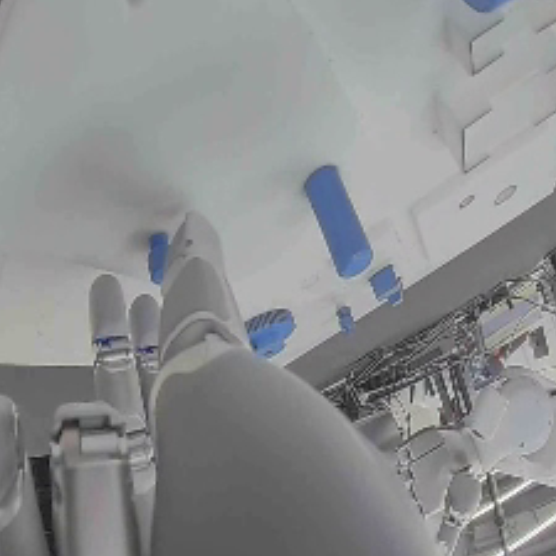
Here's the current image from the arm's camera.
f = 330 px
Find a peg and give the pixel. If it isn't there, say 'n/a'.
(332, 221)

